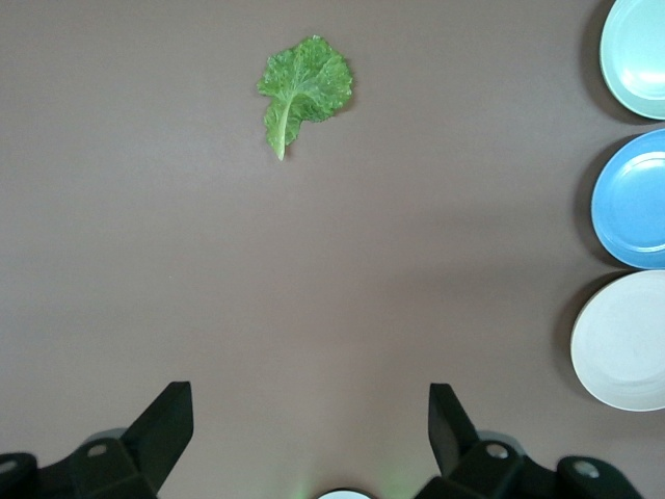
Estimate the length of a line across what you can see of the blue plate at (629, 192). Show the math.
Real size ≈ 17.1 cm
Opposite edges: (628, 143), (628, 264)
Apparent size = 264 - 143 = 121 px
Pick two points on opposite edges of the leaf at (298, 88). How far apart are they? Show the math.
Real size ≈ 13.6 cm
Opposite edges: (264, 118), (339, 53)
Apparent size = √((339 - 264)² + (118 - 53)²) = 99 px
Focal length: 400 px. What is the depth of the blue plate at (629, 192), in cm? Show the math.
Distance from the camera = focal length · real size / apparent size = 400 · 17.1 / 121 = 56.5 cm
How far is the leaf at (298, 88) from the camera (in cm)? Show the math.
Distance from the camera = focal length · real size / apparent size = 400 · 13.6 / 99 = 54.9 cm
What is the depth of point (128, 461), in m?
0.100
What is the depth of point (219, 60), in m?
0.572
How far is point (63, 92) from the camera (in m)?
0.589
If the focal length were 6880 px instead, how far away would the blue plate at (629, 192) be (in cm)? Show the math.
Distance from the camera = focal length · real size / apparent size = 6880 · 17.1 / 121 = 972.3 cm
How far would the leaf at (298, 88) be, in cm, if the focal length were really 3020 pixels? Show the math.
Distance from the camera = focal length · real size / apparent size = 3020 · 13.6 / 99 = 414.9 cm
